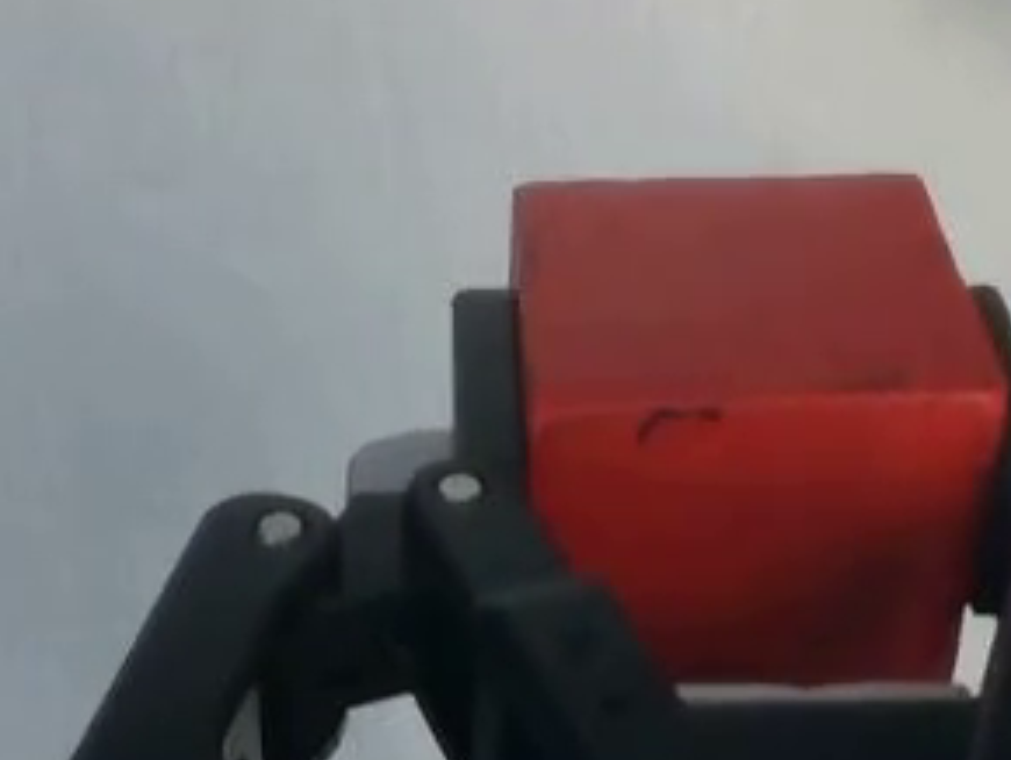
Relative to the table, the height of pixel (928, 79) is 0.00 m.
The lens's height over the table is 0.44 m.
